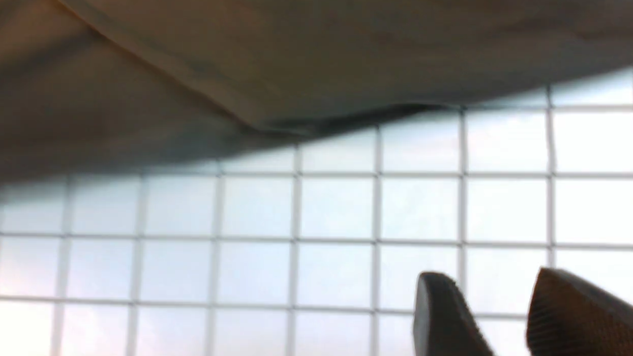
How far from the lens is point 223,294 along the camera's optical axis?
0.28 meters

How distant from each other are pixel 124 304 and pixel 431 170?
0.672ft

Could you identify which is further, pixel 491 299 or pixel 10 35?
pixel 10 35

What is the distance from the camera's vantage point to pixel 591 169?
10.14 inches

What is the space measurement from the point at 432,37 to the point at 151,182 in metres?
0.20

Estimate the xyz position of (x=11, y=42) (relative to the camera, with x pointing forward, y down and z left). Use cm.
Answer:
(31.8, -9.2, 20.7)

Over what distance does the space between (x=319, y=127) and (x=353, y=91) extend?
1.19 inches

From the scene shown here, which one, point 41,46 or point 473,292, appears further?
point 41,46

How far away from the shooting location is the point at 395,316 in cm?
26.3

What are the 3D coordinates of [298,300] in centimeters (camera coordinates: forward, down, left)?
(27.3, 7.3, 1.1)

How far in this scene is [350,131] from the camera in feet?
0.92

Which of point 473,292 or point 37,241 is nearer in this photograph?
point 473,292

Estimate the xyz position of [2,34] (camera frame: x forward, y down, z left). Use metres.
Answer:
(0.319, -0.098, 0.215)

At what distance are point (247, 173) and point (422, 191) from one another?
107 millimetres

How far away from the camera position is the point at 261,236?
0.28 m

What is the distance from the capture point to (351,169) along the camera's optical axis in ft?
0.91

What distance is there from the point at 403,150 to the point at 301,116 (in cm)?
6.5

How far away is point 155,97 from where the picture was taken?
29.7 centimetres

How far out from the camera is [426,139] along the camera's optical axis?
0.27 metres

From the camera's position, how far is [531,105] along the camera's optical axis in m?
0.27

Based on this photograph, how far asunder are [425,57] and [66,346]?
11.16 inches
